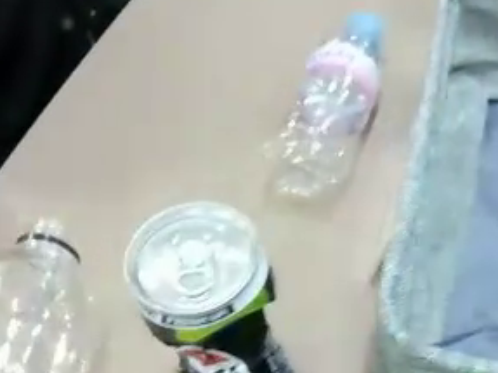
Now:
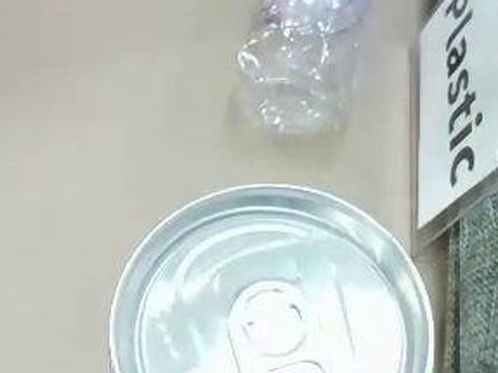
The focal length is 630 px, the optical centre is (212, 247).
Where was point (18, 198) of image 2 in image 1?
[122, 228]
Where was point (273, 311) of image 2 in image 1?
[193, 253]
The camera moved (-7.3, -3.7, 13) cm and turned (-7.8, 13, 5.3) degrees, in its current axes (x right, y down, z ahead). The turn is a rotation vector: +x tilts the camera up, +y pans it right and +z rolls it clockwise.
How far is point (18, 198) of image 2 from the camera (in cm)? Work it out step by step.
In image 1: (122, 228)
Lens distortion: too large to triangulate
Estimated depth ≈ 25.9 cm
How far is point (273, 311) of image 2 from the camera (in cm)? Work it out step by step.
In image 1: (193, 253)
Lens distortion: small
Corrected for the turn = (193, 253) rotated by (7.8, -13, -5.3) degrees = (42, 174)
Shift in x = 42 − 273 = -231 px
Pixels from centre = 42 − 212 = -170 px
Depth = (focal length × move right − pixels from centre × move ahead) / shift = (630 × (-7.3) − (-170) × 13) / (-231) = (-4599 − (-2210)) / (-231) = -2389 / (-231) = 10.3 cm
